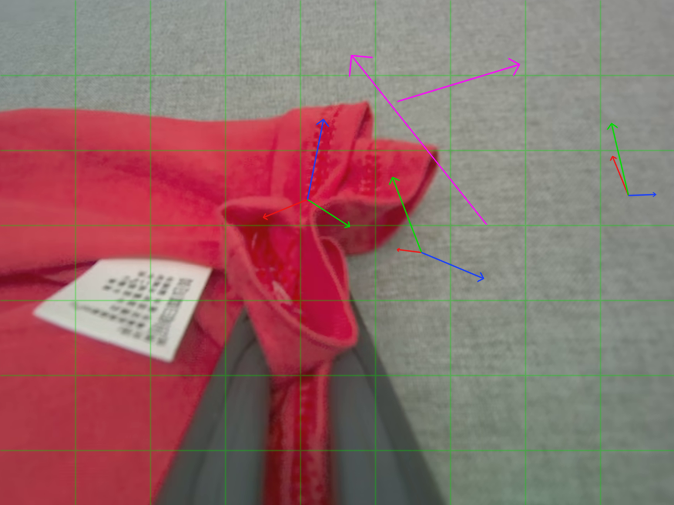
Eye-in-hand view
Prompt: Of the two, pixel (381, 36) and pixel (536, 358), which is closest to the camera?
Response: Pixel (536, 358).

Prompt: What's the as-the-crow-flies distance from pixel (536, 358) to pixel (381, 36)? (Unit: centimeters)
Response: ~12.5cm.

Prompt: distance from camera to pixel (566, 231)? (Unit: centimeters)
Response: ~9.8cm.

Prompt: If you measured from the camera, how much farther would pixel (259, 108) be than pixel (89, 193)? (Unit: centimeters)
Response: ~2.2cm.

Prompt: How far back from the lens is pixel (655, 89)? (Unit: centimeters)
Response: ~12.1cm.

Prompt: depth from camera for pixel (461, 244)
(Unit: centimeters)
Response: ~9.8cm.

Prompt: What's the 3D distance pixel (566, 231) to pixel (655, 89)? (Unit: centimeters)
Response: ~6.7cm.

